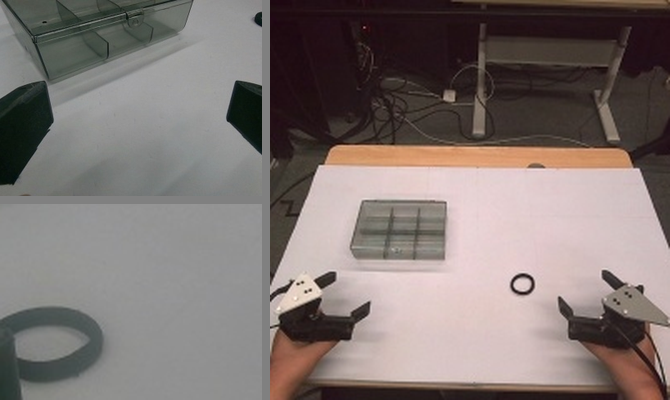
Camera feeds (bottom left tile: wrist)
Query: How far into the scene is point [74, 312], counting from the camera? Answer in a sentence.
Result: Point [74, 312] has a depth from the camera of 21.1 cm.
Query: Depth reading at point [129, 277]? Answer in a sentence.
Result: The camera is separated from point [129, 277] by 23.9 cm.
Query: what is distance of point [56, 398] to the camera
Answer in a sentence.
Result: Point [56, 398] has a depth from the camera of 16.5 cm.
